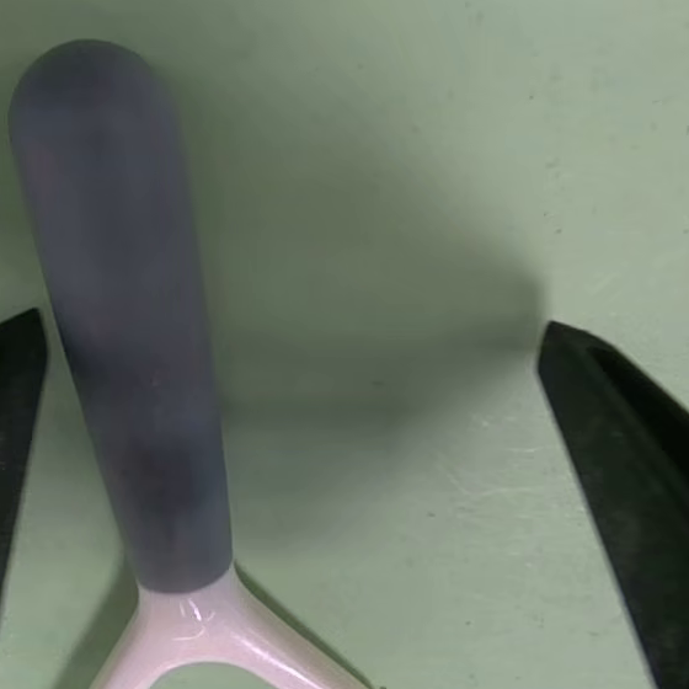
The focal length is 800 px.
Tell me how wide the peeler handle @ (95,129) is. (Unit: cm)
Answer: 2.2 cm.
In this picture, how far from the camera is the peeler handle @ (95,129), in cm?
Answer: 10.7 cm.
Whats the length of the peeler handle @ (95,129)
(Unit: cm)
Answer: 8.9 cm.
